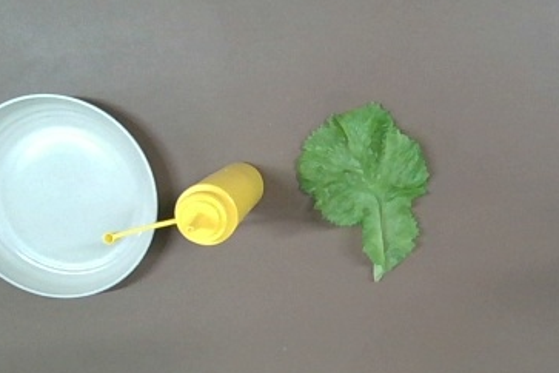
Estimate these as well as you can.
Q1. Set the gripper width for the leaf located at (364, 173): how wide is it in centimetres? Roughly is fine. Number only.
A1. 11

